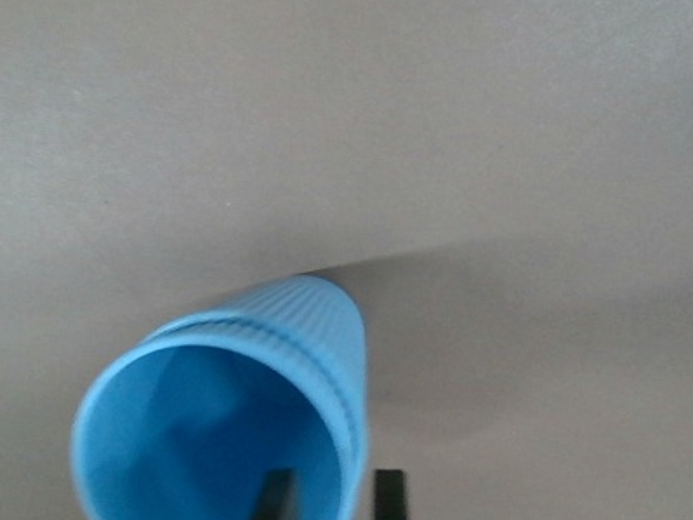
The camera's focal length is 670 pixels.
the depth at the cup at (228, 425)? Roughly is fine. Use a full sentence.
The distance from the camera to the cup at (228, 425) is 28 centimetres.

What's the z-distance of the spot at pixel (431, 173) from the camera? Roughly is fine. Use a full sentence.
Relative to the camera, the spot at pixel (431, 173) sits at a depth of 29 centimetres.

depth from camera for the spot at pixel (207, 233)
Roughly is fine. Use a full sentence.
The camera depth at the spot at pixel (207, 233) is 31 centimetres.

